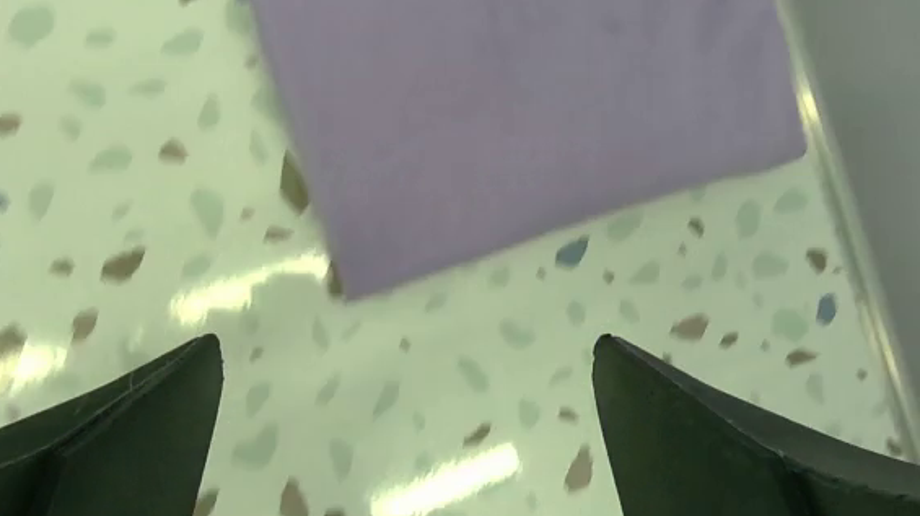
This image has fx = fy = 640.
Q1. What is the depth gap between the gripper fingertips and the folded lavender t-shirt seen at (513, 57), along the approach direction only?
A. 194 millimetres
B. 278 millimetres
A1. A

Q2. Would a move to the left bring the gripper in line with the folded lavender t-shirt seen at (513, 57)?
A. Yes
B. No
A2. B

